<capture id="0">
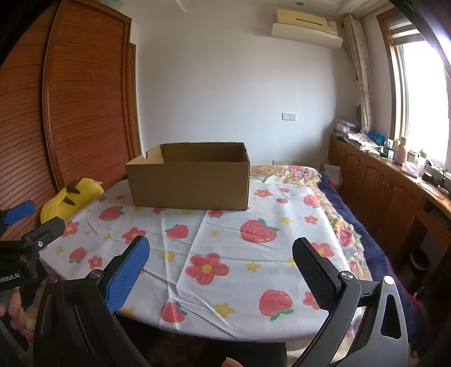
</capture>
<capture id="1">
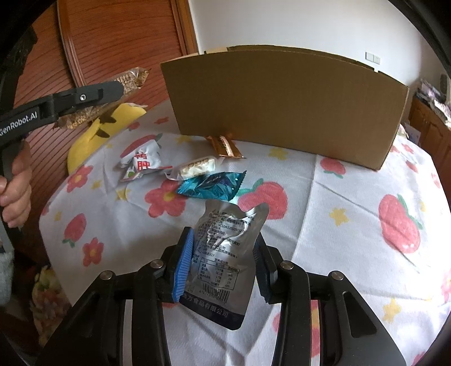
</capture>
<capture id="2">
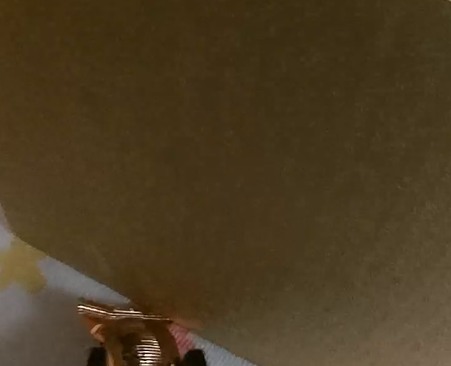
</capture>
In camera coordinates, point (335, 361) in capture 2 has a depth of 97 mm.
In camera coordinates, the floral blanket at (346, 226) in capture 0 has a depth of 680 mm.
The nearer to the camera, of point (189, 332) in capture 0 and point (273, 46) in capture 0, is point (189, 332) in capture 0.
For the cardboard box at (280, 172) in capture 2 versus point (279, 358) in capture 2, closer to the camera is the cardboard box at (280, 172) in capture 2.
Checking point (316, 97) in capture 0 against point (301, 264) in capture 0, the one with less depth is point (301, 264) in capture 0.
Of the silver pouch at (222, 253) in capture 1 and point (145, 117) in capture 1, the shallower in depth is the silver pouch at (222, 253) in capture 1.
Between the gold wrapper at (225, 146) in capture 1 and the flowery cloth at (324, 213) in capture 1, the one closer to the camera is the flowery cloth.
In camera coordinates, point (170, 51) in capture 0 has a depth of 1633 mm.
